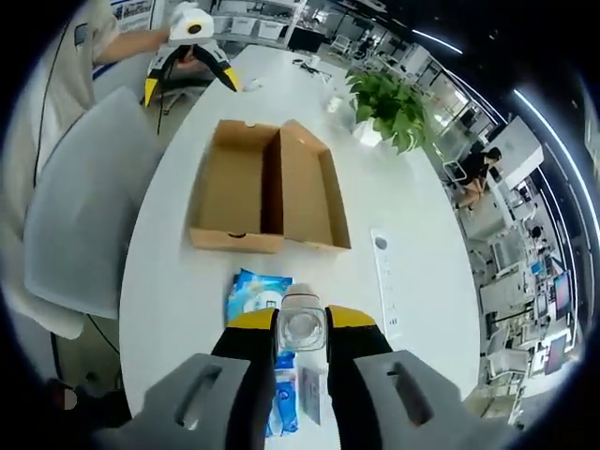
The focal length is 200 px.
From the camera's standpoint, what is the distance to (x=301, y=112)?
27.21 inches

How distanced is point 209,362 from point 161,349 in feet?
1.090

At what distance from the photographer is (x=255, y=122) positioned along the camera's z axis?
571mm

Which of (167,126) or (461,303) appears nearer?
(461,303)

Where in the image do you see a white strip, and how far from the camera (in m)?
(386, 281), 0.452 m

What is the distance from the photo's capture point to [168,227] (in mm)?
339

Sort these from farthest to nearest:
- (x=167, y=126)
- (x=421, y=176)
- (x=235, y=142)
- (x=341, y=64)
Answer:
(x=341, y=64) > (x=167, y=126) > (x=421, y=176) > (x=235, y=142)

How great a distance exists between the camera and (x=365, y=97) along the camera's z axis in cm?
56.3

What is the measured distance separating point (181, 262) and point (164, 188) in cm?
18.2

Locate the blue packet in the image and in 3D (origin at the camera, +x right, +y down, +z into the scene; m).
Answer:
[255,295], at (-0.076, 0.124, 0.310)

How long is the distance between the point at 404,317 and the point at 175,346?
520mm

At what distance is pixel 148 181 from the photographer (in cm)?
37.2

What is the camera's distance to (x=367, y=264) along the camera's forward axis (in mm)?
457

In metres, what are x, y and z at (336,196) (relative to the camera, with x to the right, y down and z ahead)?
(0.085, -0.061, 0.469)

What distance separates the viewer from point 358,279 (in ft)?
1.409

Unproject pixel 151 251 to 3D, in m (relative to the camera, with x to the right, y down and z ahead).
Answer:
(-0.292, 0.059, 0.303)

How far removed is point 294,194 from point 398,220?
0.377 metres

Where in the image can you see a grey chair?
(80, 216)

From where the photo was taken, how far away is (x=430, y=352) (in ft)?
1.270

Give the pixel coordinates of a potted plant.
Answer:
[389,103]

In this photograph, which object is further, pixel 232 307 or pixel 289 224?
pixel 289 224
